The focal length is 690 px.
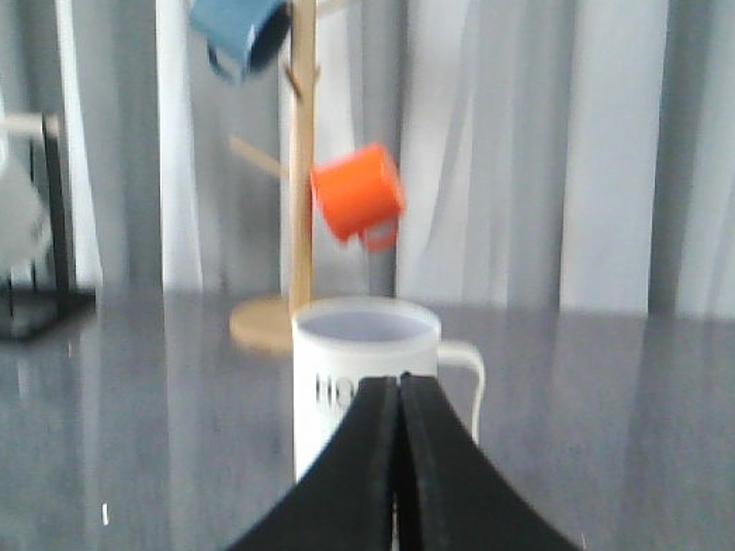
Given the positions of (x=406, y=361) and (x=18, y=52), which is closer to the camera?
(x=406, y=361)

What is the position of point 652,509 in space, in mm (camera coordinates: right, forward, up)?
(161, 391, -132)

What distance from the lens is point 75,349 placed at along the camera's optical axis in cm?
61.1

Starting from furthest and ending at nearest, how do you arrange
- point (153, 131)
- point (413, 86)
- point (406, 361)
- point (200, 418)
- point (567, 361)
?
point (153, 131) → point (413, 86) → point (567, 361) → point (200, 418) → point (406, 361)

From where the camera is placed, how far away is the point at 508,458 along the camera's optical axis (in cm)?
44.2

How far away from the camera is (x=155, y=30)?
2.527 feet

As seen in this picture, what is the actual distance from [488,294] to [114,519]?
49.0 centimetres

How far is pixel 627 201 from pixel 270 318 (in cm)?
38.8

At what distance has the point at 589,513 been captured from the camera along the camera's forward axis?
38.5cm

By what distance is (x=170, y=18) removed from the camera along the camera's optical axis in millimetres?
729

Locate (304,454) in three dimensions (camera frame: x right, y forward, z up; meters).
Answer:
(-0.034, 0.376, -0.096)

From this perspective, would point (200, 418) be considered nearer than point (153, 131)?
Yes

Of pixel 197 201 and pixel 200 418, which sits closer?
pixel 200 418

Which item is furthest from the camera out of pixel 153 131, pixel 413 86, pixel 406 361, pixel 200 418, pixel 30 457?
pixel 153 131

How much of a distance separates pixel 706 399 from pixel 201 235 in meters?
0.539

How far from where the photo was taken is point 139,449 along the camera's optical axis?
0.445 meters

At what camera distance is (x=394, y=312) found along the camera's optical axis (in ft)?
1.366

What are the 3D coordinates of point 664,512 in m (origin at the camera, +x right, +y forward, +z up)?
(0.166, 0.388, -0.133)

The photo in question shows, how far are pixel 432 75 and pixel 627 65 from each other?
0.642 ft

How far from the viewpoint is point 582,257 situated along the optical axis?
74.6 cm

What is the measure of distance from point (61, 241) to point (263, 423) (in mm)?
327

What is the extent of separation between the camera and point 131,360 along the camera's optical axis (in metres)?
0.589

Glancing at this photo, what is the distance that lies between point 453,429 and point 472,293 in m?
0.687
